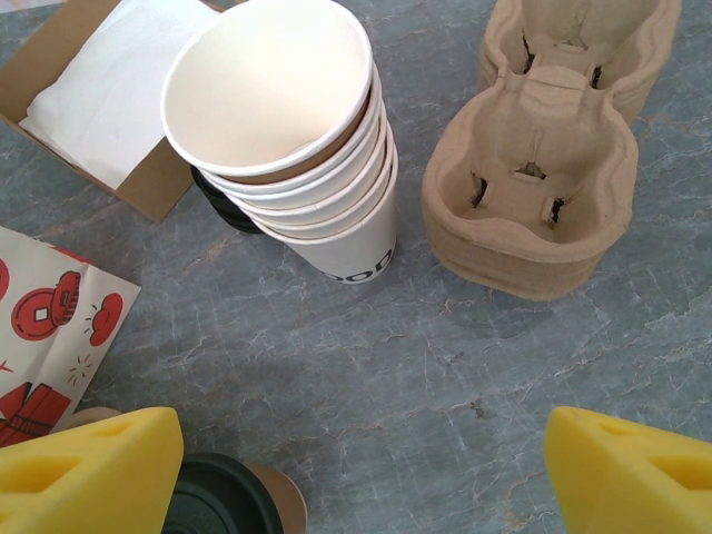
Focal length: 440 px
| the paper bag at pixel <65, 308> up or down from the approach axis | down |
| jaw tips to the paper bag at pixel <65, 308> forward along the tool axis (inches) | 7 |
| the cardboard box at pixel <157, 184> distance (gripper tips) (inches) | 13 |
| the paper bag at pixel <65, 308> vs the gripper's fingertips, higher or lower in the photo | higher |
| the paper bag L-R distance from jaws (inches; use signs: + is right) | -8 |
